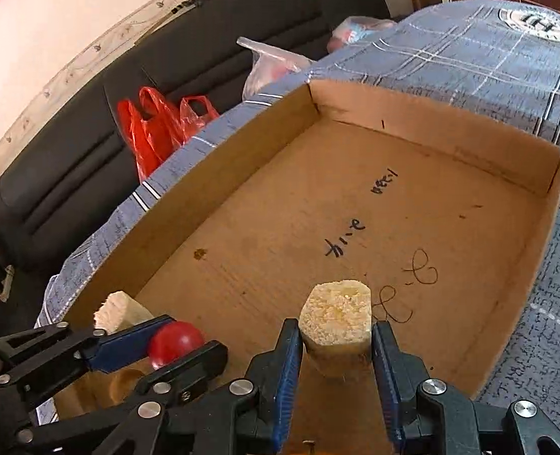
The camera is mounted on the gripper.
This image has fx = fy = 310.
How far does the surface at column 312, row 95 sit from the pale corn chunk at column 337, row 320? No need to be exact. 200 millimeters.
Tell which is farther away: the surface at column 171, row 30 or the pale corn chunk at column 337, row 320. The surface at column 171, row 30.
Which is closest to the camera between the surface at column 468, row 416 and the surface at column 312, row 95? The surface at column 468, row 416.
